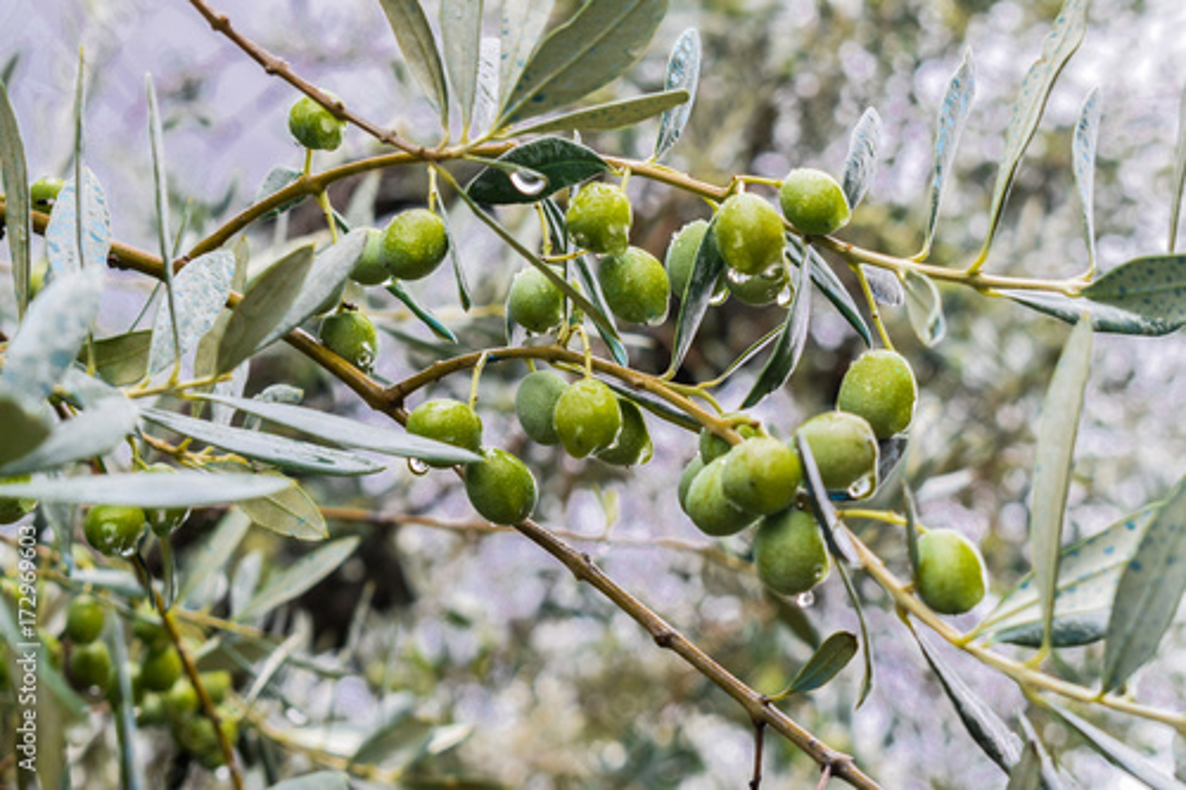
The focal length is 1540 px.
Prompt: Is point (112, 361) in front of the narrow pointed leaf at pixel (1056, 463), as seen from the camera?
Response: No.

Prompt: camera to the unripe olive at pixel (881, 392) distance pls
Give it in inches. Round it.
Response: 14

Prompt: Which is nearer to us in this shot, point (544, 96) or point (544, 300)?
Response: point (544, 96)

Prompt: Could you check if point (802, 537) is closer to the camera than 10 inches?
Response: No.

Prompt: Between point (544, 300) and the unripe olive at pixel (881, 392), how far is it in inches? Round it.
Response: 4

